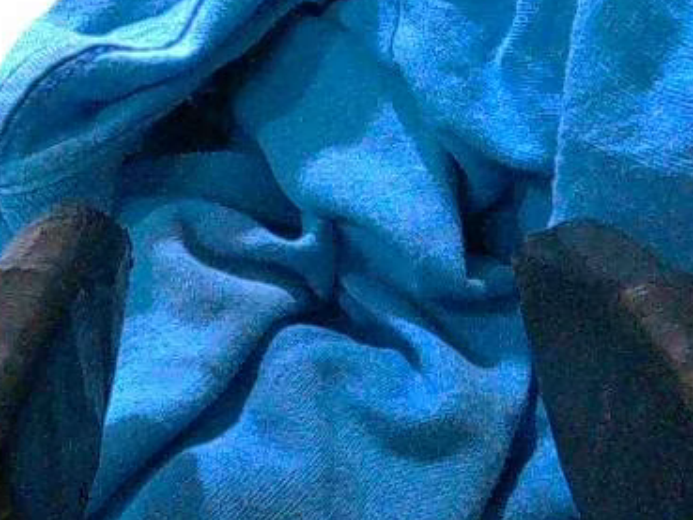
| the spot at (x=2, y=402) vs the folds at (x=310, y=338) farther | The folds at (x=310, y=338). |
